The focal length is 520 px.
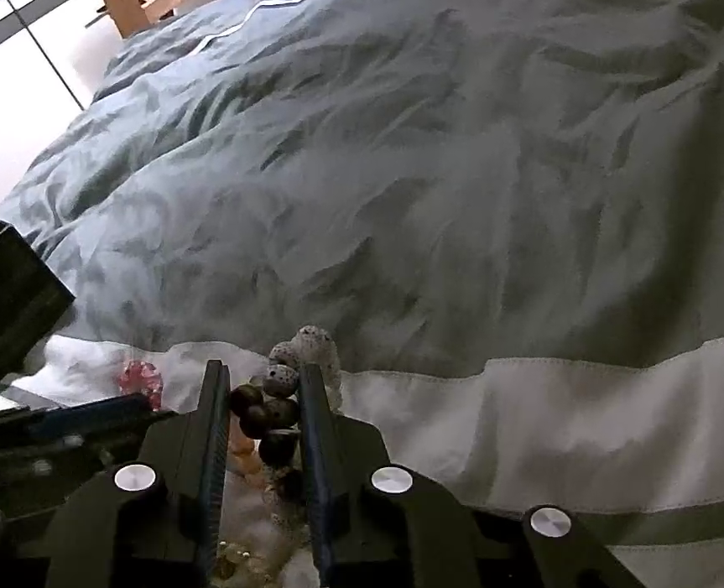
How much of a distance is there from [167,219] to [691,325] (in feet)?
0.902

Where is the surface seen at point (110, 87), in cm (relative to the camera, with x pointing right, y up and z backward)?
(-39.0, 32.7, -70.3)

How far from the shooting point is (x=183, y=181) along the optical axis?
1.038 ft

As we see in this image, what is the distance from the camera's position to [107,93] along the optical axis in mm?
703

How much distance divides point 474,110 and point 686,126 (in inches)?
5.21

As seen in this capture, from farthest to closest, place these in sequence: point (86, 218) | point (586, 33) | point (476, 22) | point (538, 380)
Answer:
point (86, 218) > point (476, 22) > point (586, 33) > point (538, 380)

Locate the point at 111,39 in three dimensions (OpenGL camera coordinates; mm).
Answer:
(-1273, 1339, -2252)

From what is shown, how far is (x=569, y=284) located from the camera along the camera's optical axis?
16.1cm

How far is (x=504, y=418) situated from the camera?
146 millimetres

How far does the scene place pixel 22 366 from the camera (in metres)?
0.273

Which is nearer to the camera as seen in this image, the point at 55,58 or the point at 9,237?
the point at 9,237

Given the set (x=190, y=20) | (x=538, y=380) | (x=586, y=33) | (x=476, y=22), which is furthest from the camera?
(x=190, y=20)

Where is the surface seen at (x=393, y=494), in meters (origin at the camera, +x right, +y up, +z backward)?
(0.006, -0.032, -0.079)

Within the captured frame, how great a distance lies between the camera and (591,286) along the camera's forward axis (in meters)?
0.156

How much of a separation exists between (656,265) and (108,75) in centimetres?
84.1

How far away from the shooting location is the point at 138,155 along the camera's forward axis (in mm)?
398

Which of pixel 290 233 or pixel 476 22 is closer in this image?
pixel 290 233

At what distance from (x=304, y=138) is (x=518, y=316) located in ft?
0.684

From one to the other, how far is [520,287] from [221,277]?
0.467 ft

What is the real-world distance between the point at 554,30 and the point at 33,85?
7.909 feet

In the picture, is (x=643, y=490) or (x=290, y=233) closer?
(x=643, y=490)

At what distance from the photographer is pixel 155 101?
0.508 metres

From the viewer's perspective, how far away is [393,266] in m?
0.213
